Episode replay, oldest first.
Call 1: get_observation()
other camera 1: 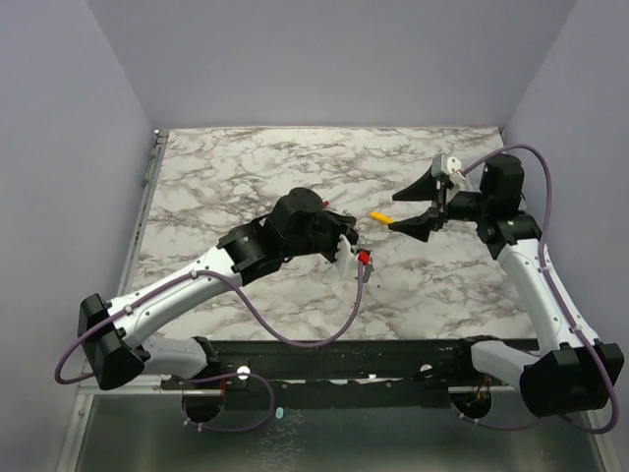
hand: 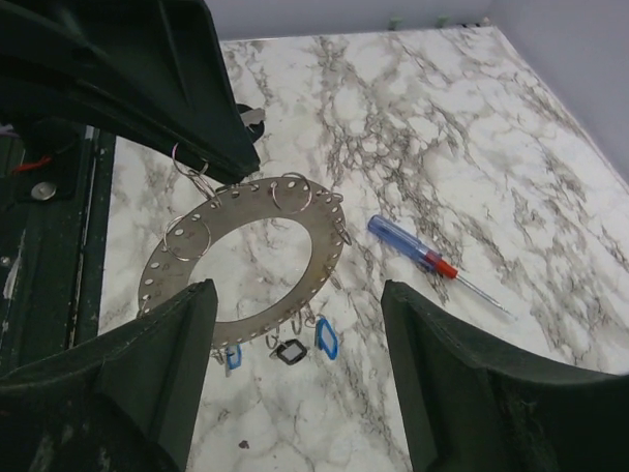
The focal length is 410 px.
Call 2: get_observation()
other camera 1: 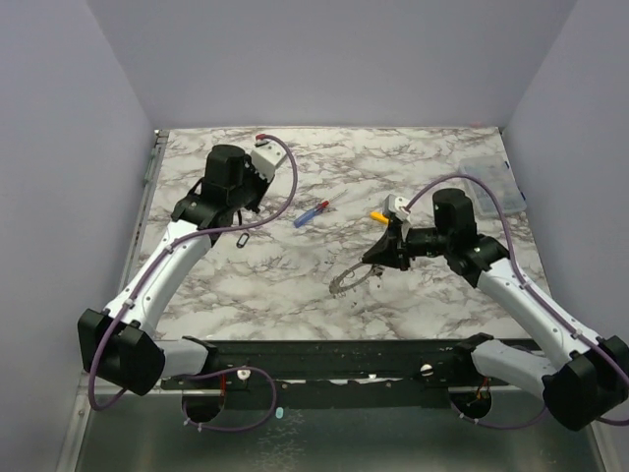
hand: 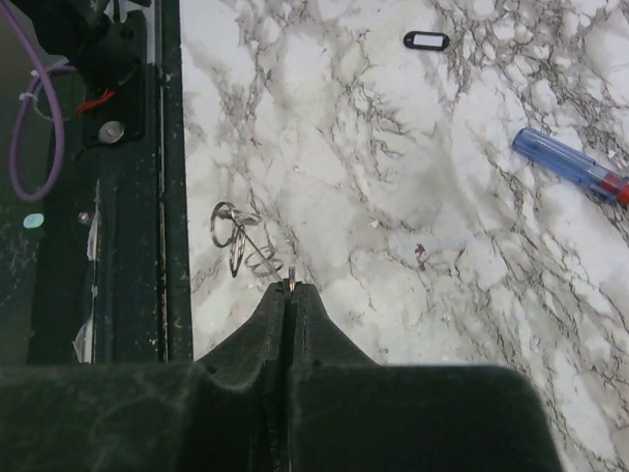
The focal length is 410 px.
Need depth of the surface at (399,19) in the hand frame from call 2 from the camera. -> roughly 0.459 metres
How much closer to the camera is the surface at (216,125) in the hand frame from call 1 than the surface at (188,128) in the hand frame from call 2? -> 0.256 metres
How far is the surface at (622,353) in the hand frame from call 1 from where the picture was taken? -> roughly 0.438 metres
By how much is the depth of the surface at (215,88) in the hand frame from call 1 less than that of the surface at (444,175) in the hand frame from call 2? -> 0.186 metres
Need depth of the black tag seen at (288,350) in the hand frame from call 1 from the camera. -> roughly 0.421 metres
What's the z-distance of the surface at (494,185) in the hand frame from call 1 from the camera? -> roughly 0.565 metres
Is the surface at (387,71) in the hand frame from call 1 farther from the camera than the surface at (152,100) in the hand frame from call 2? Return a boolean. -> true
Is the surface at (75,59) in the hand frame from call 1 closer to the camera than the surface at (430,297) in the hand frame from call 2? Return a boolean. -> true
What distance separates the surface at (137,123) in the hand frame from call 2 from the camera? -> roughly 0.445 metres
